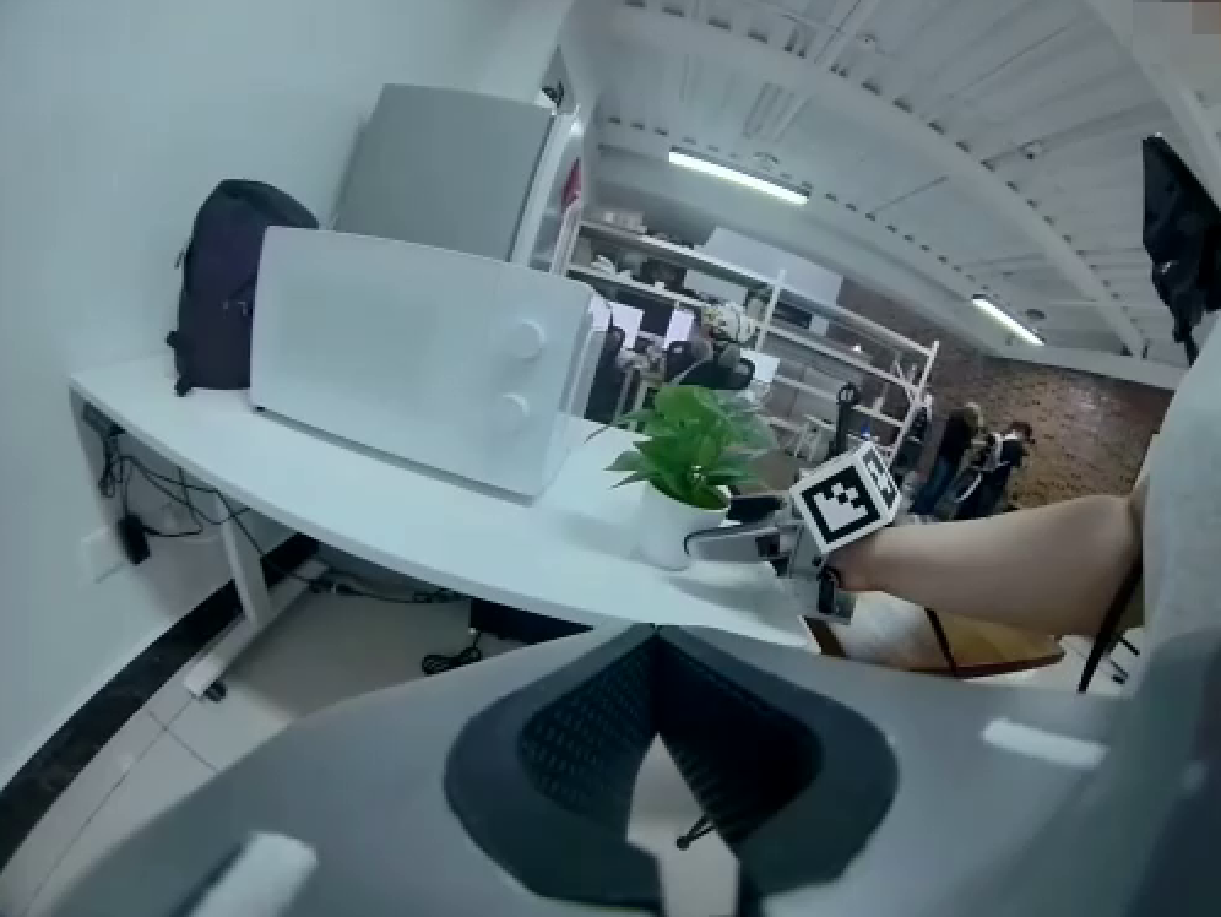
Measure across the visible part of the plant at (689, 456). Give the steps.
Physical span: about 11.3 cm
Edge pixels: (676, 499), (711, 389)
Apparent span = sqrt((711 - 676)^2 + (499 - 389)^2) = 115 px
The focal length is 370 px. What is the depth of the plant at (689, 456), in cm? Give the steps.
Distance = focal length * physical span / apparent span = 370 * 11.3 / 115 = 36.4 cm
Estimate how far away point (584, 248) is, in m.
3.189
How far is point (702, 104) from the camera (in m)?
2.314
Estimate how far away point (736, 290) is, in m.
3.613
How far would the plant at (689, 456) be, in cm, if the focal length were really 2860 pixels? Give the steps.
Distance = focal length * physical span / apparent span = 2860 * 11.3 / 115 = 281.0 cm
